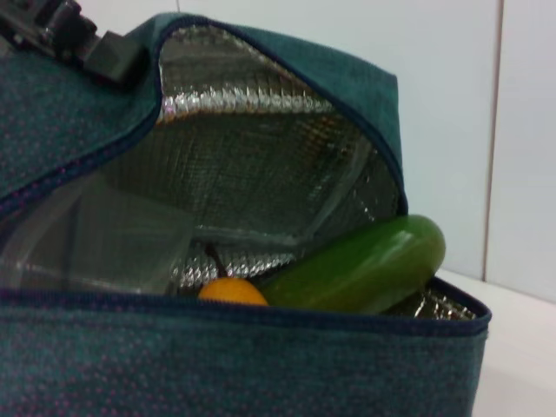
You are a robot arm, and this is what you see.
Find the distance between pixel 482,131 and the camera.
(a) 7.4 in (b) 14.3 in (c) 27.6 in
(b) 14.3 in
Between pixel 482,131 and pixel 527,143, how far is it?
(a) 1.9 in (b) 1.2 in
(b) 1.2 in
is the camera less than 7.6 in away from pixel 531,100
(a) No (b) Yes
(a) No
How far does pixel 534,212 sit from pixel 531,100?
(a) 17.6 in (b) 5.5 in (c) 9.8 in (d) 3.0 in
(d) 3.0 in
